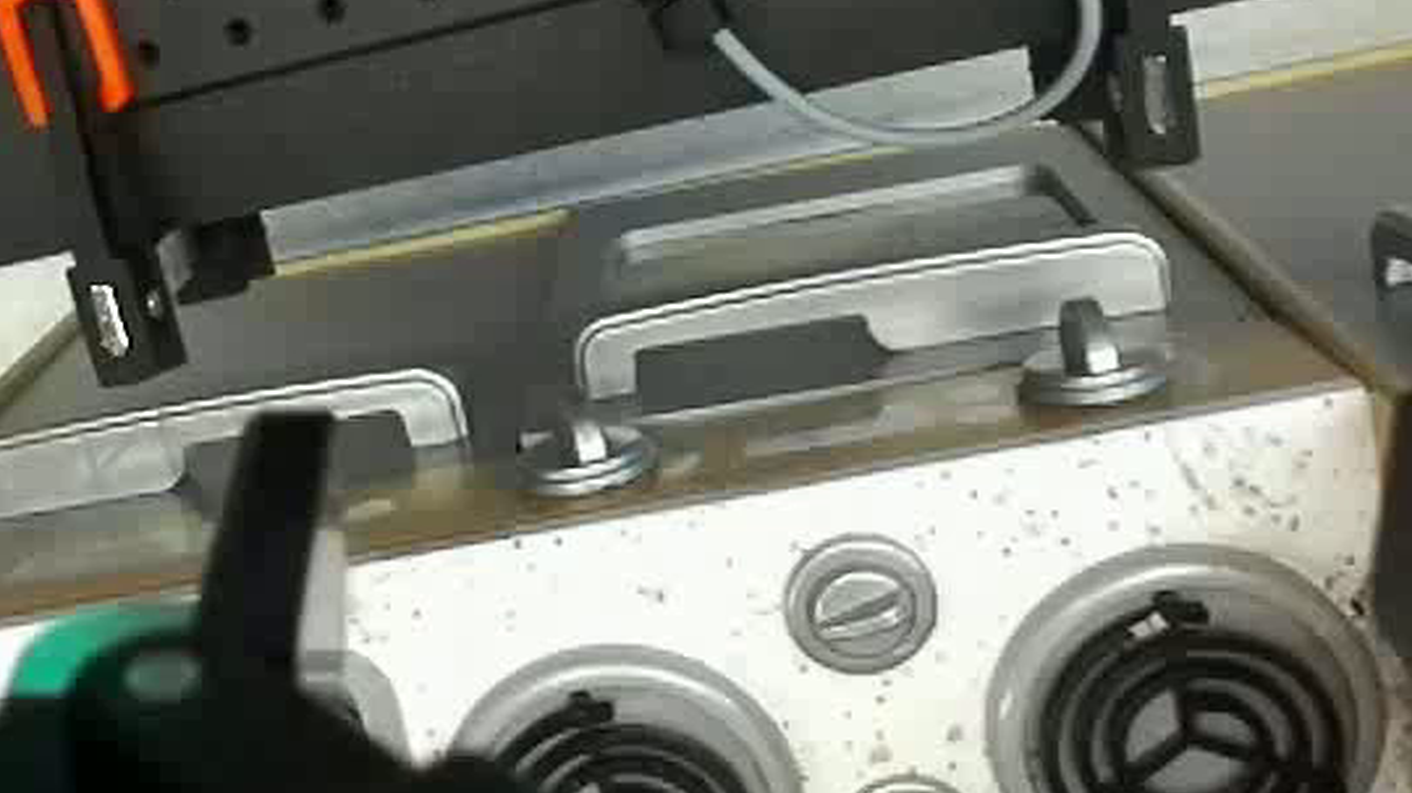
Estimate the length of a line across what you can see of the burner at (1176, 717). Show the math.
Actual size ≈ 13.3 cm
Opposite edges: (991, 728), (1383, 705)
Size in pixels = sqrt((1383 - 991)^2 + (728 - 705)^2) = 393 px
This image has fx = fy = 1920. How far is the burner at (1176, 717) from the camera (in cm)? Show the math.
Depth = focal length * actual size / size in pixels = 1920 * 13.3 / 393 = 65.0 cm
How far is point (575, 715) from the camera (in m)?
0.702
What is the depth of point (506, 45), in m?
0.515
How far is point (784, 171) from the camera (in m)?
1.210
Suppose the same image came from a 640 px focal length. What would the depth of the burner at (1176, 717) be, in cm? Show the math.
Depth = focal length * actual size / size in pixels = 640 * 13.3 / 393 = 21.7 cm
